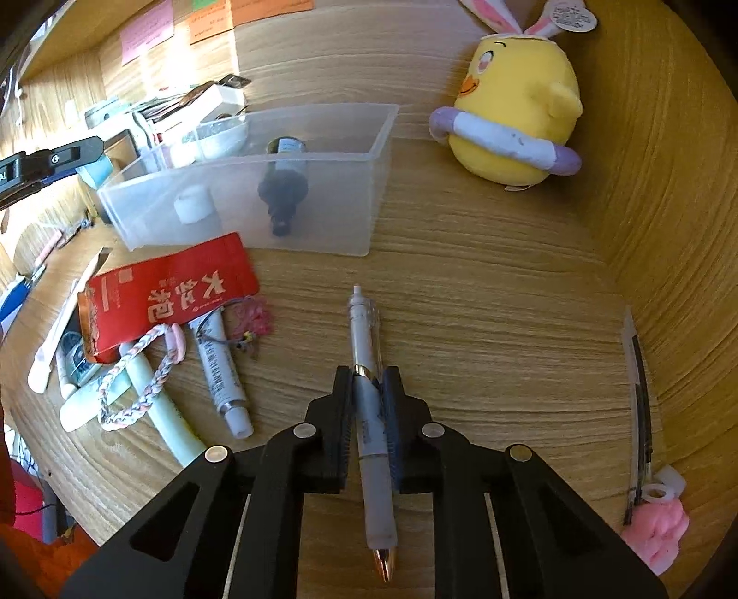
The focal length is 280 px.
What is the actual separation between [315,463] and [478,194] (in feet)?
0.872

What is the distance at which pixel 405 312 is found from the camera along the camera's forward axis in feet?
0.524

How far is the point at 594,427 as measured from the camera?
0.104 m

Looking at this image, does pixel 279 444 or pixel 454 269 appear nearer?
pixel 279 444

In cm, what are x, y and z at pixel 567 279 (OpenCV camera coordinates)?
(15.1, -2.0, 17.2)

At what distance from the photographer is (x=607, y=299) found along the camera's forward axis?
0.157m

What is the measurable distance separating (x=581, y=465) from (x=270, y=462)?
0.141 metres

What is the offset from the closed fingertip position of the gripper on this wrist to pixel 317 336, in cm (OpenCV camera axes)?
(-2.6, -2.0, 2.2)

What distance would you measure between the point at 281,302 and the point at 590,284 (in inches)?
8.82

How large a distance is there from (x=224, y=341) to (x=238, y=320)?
0.024m

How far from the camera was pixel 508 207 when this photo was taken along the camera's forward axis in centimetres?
23.2

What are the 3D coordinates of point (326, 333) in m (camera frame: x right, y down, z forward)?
(-0.020, 0.014, 0.152)

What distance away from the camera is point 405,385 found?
0.431 feet

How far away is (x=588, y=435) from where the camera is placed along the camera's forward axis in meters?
0.103

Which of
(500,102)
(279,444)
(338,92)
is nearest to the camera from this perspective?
(279,444)

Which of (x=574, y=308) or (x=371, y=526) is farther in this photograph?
(x=574, y=308)

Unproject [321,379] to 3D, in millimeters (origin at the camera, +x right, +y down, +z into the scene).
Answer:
(-21, 36, 135)

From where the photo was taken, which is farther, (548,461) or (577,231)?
(577,231)

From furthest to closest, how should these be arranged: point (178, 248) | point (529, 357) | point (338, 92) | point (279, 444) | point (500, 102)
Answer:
point (338, 92) > point (178, 248) > point (500, 102) > point (529, 357) > point (279, 444)

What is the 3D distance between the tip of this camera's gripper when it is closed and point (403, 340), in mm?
33

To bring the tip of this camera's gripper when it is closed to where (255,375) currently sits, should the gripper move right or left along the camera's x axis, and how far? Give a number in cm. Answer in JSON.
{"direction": "left", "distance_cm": 5.7}

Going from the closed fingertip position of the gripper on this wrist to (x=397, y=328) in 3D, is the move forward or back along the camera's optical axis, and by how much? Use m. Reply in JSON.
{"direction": "forward", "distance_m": 0.024}

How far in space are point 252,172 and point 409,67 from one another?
11.38 inches

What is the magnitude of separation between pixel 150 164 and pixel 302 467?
325 mm

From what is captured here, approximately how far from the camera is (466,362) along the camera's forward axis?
13.7cm

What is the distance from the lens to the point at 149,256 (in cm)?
21.0

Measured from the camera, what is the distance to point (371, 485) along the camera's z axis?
9.0 centimetres
